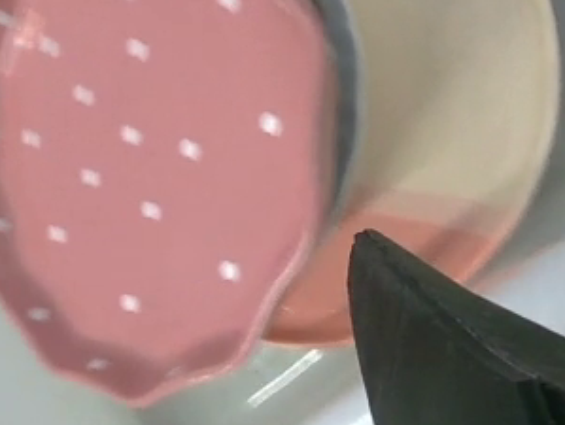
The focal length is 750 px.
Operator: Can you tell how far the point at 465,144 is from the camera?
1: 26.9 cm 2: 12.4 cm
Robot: 1: 26.9 cm
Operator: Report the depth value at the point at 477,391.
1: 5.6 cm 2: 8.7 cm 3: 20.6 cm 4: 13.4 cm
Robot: 2: 8.7 cm
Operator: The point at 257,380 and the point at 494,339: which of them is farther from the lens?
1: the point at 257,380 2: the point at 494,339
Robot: 1: the point at 257,380
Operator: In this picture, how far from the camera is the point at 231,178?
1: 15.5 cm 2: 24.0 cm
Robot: 2: 24.0 cm
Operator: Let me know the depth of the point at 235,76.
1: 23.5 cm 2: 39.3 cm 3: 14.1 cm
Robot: 1: 23.5 cm
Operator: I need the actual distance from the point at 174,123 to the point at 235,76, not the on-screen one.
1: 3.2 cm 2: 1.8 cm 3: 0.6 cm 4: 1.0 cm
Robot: 1: 3.2 cm
